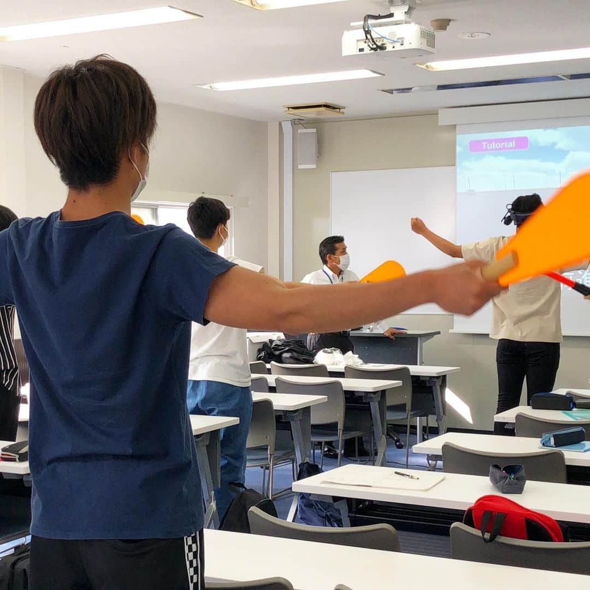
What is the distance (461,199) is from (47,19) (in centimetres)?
462

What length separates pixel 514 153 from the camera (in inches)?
327

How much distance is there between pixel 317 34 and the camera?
580 centimetres

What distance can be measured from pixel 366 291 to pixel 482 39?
5.48 meters

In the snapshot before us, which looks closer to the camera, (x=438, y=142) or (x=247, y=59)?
(x=247, y=59)

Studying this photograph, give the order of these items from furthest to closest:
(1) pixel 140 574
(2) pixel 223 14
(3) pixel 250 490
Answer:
1. (2) pixel 223 14
2. (3) pixel 250 490
3. (1) pixel 140 574

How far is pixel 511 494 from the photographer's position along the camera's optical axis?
8.87 ft

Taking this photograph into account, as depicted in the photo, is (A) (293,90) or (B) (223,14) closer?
(B) (223,14)

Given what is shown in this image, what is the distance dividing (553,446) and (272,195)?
22.0 feet

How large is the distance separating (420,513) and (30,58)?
4.99m

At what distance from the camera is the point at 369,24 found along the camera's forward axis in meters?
5.09

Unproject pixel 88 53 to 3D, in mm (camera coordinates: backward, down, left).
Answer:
(-6367, -1840, 1574)

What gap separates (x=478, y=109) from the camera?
8.47 m

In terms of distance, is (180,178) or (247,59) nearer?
(247,59)

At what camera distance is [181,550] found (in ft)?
4.02

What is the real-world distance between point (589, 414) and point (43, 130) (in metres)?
3.55

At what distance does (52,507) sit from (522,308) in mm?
4476

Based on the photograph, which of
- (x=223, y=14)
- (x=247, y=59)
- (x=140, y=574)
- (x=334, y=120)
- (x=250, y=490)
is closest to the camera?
(x=140, y=574)

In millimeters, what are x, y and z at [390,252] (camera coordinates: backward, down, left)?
(-9023, -463, -1034)

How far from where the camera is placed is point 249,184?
9.51m

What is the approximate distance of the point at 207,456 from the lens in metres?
3.92

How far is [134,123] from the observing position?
1247 mm

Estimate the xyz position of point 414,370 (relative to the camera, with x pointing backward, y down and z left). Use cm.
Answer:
(-650, 58, -93)
